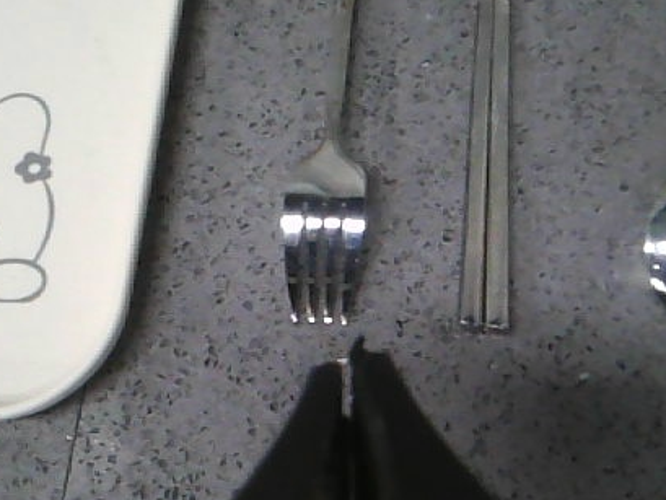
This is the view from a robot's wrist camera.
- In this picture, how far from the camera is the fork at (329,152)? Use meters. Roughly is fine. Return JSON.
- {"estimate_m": 0.24}
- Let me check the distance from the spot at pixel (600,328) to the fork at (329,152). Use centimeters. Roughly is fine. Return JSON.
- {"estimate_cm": 9}
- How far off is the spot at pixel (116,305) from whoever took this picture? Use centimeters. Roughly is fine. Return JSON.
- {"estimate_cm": 22}
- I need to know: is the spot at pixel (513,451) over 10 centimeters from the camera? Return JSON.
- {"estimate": true}
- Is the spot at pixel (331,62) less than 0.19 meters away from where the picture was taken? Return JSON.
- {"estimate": false}
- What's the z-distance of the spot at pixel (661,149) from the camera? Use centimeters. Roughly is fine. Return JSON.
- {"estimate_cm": 24}
